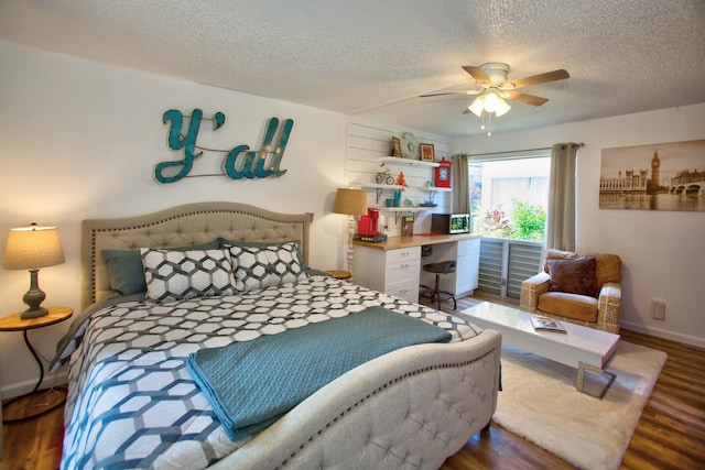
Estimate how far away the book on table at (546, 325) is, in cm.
277.0
